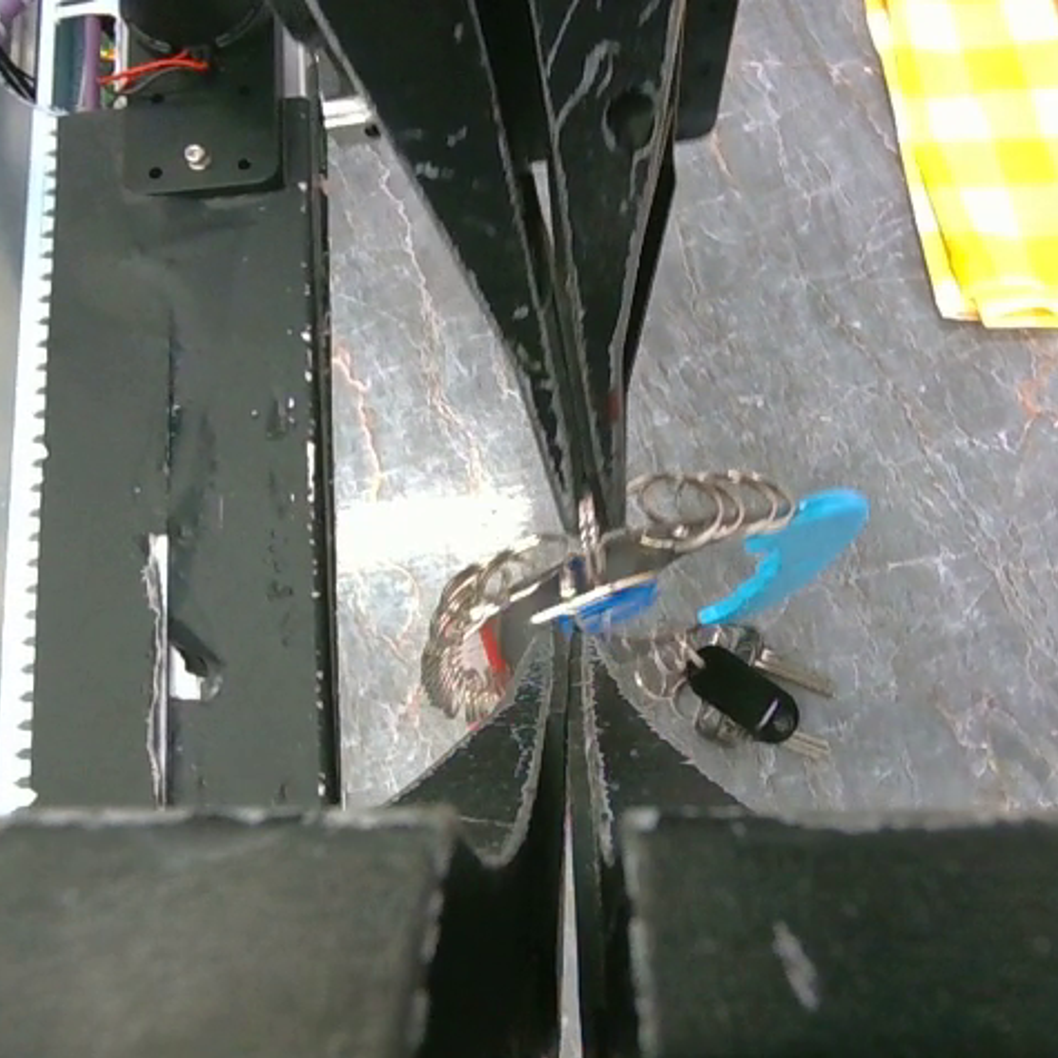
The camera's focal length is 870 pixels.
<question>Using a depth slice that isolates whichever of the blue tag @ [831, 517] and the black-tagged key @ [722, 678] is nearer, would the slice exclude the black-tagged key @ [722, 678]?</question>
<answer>Yes.</answer>
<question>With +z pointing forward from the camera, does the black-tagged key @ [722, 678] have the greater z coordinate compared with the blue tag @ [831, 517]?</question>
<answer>Yes.</answer>
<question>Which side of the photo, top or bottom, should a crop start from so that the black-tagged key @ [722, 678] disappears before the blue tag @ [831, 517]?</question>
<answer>Bottom.</answer>
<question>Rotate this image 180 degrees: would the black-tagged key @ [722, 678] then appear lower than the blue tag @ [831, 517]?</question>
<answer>No.</answer>
